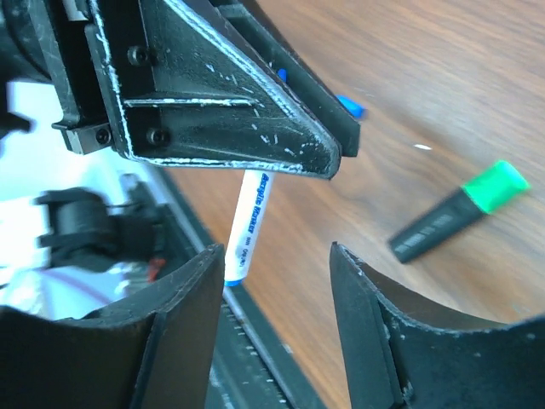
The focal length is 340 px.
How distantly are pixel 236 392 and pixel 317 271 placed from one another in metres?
0.165

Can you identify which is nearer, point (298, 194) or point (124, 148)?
point (124, 148)

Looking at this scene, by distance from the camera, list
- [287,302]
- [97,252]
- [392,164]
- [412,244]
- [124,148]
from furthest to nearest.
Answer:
[97,252]
[287,302]
[392,164]
[412,244]
[124,148]

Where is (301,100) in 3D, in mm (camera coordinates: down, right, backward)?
(-39, 8, -120)

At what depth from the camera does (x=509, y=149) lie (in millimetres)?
246

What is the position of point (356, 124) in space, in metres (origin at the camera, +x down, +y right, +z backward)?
(-0.030, 0.027, -0.117)

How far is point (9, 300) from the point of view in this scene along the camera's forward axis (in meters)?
0.761

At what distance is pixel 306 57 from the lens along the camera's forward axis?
36.6cm

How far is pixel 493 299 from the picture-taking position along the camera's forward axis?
0.790ft

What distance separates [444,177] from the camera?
269 millimetres

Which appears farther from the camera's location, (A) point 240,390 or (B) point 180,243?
(B) point 180,243

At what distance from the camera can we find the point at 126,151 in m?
0.125

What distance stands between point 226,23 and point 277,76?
23 mm

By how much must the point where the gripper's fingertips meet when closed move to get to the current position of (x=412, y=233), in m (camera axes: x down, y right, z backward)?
(0.001, 0.108, -0.118)

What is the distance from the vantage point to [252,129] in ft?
0.379

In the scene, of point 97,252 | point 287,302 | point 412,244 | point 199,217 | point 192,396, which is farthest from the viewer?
point 199,217

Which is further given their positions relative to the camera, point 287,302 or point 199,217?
point 199,217

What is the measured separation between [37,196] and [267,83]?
35.0 centimetres

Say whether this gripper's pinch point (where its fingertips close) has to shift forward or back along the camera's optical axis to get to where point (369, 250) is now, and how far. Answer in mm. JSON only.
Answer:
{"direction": "forward", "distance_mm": 149}

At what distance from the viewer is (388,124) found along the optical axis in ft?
0.992

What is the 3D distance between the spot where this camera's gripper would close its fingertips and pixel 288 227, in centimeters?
20.4

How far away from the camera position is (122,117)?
11.8 cm

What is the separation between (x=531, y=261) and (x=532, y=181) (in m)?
0.057

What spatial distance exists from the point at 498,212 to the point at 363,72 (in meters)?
0.176

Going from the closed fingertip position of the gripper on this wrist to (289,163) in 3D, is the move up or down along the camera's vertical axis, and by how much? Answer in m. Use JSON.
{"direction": "up", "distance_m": 0.034}

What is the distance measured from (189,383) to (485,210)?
0.232 metres

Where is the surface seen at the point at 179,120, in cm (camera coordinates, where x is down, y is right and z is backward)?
(-3.4, -3.8, -12.7)
